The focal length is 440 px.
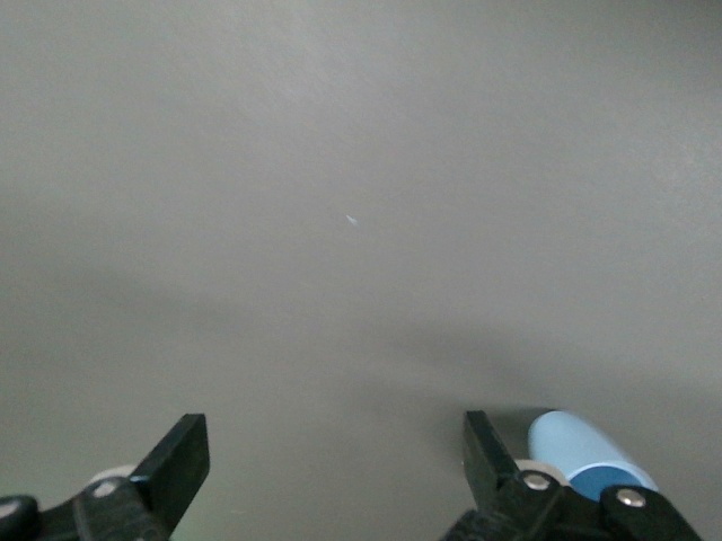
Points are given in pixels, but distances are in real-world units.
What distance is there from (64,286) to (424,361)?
376 mm

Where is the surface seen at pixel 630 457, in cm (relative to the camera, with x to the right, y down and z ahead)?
(26.6, 18.2, 43.3)

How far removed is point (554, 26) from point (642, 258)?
0.219 metres

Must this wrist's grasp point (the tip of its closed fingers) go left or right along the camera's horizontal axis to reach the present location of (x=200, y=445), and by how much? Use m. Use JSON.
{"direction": "left", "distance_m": 0.045}

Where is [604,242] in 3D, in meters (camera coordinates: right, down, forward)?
(0.219, -0.030, 0.398)

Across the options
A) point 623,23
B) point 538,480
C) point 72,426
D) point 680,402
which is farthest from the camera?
point 72,426

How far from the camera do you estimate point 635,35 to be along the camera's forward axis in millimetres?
364

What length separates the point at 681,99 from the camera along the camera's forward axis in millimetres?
370

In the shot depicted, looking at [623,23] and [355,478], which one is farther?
[355,478]

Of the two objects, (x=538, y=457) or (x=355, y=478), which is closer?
(x=538, y=457)

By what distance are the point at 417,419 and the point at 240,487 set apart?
20.9 centimetres

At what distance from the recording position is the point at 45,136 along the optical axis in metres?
0.419

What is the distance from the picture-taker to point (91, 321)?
45.1cm

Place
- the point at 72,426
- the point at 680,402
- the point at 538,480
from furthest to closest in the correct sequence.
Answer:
the point at 72,426 > the point at 680,402 > the point at 538,480

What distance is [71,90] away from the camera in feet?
1.341

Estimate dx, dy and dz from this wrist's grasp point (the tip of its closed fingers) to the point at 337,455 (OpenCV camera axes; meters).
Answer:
(-0.018, 0.128, 0.294)

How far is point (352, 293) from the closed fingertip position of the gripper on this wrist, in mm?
264

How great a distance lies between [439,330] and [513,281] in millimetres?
84

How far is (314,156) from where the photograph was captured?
40.3 cm

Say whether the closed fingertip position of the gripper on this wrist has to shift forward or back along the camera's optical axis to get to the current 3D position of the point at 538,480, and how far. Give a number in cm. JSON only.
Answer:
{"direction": "back", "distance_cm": 6.0}

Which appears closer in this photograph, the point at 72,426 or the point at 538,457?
the point at 538,457

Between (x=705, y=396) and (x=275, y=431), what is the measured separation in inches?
16.75

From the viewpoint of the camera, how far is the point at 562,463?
34.7 cm

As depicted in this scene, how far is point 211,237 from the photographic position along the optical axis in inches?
16.70

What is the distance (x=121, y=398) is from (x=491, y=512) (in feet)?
1.573

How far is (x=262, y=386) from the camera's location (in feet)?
1.475

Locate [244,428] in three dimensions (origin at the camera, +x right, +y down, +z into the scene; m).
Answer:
(-0.127, 0.162, 0.460)
